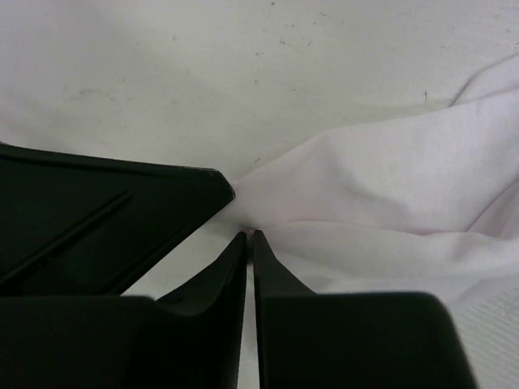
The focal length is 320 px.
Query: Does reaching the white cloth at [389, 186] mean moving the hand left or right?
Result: right
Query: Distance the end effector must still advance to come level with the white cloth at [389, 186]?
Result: 21 mm
